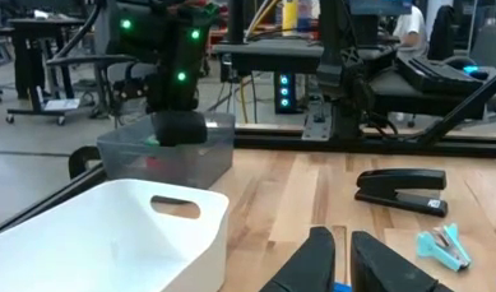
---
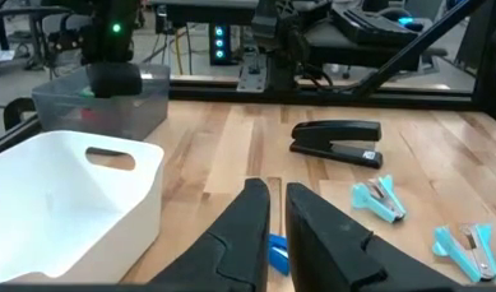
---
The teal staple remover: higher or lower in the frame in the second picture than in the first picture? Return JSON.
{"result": "higher"}
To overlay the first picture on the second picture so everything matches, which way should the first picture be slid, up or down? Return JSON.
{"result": "up"}
